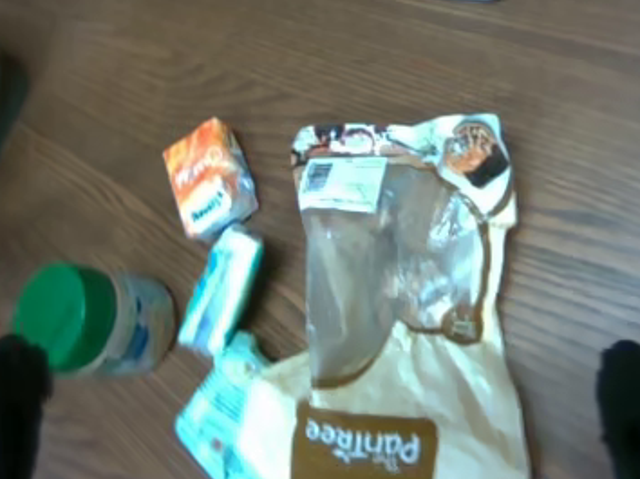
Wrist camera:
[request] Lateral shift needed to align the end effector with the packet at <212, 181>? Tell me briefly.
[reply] It's 85 millimeters to the left.
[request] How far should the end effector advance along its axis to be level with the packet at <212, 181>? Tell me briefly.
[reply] Something like 287 millimeters.
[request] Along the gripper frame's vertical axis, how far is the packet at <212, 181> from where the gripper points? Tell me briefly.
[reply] It's 115 millimeters down in the gripper's frame.
